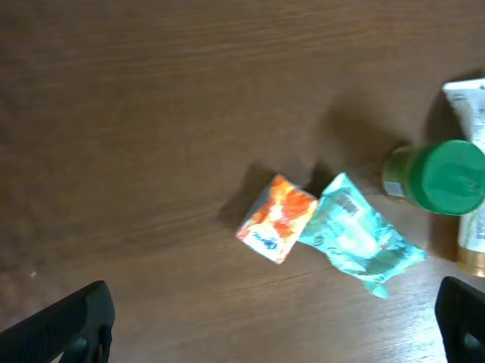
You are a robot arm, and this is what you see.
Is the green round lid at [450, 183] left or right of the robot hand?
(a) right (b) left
(a) right
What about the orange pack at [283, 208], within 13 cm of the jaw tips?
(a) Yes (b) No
(b) No
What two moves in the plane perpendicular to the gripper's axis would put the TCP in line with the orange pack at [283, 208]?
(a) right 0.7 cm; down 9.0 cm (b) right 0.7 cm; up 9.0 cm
(a) right 0.7 cm; down 9.0 cm
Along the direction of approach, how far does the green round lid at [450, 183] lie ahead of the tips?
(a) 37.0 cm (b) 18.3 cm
(b) 18.3 cm
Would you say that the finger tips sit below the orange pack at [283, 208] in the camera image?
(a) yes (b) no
(a) yes
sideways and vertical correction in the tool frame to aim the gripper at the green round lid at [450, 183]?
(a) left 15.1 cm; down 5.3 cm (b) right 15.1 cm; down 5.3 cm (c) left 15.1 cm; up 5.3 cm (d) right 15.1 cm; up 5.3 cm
(b) right 15.1 cm; down 5.3 cm
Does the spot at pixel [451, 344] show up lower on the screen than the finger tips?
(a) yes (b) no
(a) yes
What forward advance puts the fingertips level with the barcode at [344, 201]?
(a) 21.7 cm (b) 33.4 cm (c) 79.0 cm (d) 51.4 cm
(a) 21.7 cm
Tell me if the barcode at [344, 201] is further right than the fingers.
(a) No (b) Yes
(b) Yes
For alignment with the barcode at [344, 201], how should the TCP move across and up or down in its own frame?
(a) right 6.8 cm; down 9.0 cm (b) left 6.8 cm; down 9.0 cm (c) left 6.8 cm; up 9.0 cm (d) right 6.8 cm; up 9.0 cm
(a) right 6.8 cm; down 9.0 cm
